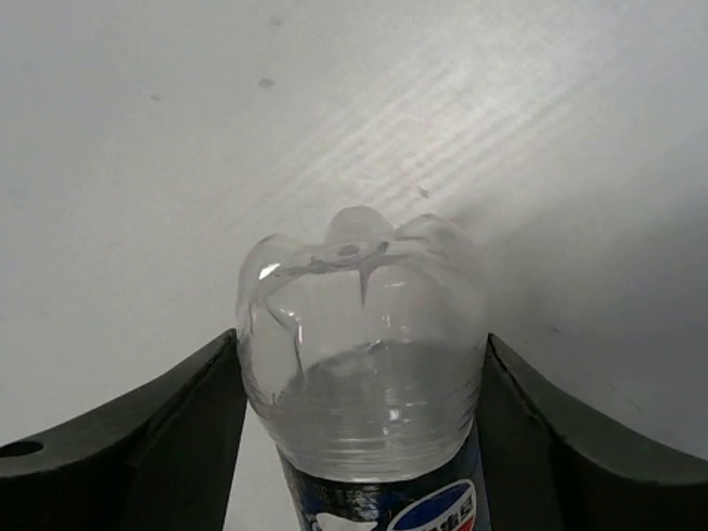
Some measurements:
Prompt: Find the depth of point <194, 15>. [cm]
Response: 22.8 cm, roughly.

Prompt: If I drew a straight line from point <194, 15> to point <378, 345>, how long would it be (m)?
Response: Around 0.163 m, point to point.

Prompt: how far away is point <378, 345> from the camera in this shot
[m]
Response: Estimated at 0.133 m.

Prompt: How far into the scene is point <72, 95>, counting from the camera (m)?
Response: It's roughly 0.258 m from the lens.

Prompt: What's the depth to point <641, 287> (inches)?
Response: That's 7.2 in.

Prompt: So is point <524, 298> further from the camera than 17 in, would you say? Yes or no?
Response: no

